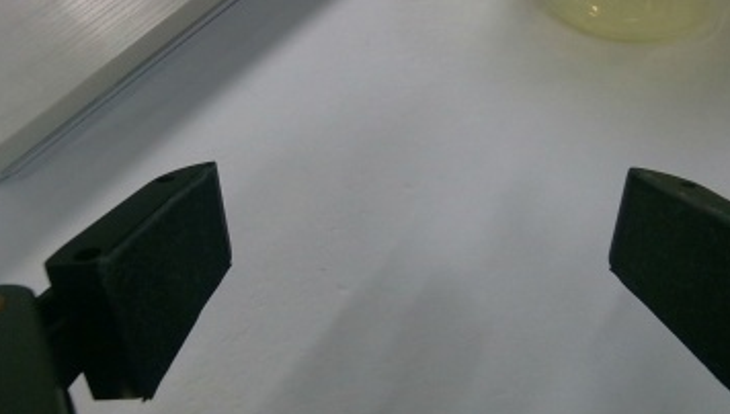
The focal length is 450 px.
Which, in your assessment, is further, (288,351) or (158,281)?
(288,351)

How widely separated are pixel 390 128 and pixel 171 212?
106 millimetres

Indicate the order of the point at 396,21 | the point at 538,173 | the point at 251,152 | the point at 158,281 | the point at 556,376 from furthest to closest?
1. the point at 396,21
2. the point at 251,152
3. the point at 538,173
4. the point at 556,376
5. the point at 158,281

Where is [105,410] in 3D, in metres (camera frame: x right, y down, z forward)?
(-0.079, 0.062, 0.141)

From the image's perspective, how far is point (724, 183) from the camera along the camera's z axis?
140 millimetres

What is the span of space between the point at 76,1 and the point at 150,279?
8.36 inches

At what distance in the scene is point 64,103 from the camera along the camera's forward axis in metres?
0.191

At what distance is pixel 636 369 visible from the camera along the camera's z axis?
0.394 feet

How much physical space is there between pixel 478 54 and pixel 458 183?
0.064 meters

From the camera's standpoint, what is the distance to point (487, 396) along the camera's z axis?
124 millimetres

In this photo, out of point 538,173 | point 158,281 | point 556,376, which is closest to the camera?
point 158,281

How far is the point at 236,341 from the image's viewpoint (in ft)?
0.472

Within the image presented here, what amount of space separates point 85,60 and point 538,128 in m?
0.194

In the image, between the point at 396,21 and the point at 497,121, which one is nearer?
the point at 497,121

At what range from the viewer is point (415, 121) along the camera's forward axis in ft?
0.566

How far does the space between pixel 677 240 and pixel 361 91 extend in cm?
13.6

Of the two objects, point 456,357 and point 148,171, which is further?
point 148,171

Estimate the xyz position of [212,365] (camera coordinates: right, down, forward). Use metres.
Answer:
(-0.047, 0.049, 0.142)

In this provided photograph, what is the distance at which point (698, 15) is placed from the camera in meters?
0.174

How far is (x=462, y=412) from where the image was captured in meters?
0.123

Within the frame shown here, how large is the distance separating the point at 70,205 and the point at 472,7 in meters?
0.188

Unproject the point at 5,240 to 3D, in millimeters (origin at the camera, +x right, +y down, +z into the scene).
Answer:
(-138, 13, 178)

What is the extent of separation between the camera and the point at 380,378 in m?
0.131
